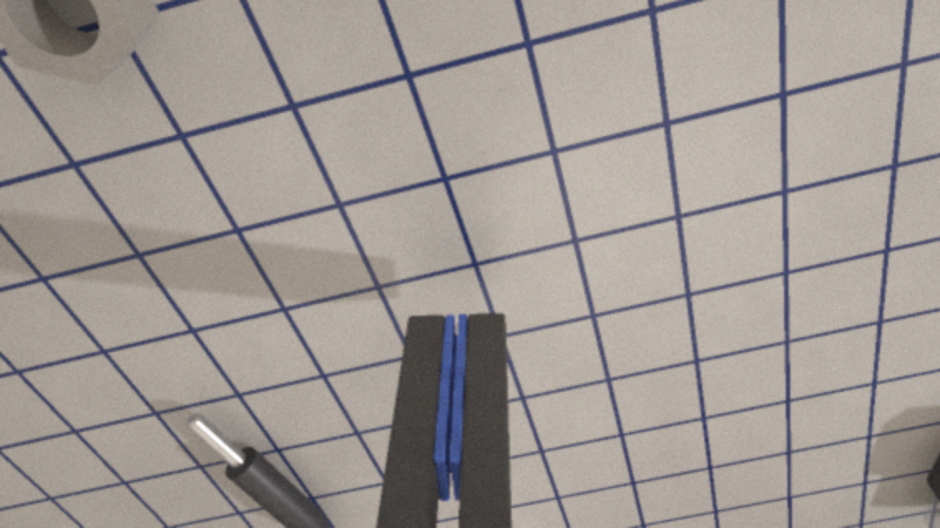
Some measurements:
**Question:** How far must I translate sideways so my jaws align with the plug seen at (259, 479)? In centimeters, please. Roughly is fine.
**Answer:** It's 5 centimeters left.

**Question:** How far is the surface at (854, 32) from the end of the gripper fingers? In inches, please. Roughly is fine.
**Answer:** The surface at (854, 32) is 4 inches away.

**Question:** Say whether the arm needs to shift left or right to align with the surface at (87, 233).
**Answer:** Left, no doubt.

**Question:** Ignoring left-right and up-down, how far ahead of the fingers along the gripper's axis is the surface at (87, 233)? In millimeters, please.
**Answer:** 10 millimeters more.

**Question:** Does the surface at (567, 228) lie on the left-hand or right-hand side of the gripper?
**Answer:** For the surface at (567, 228), it's right.

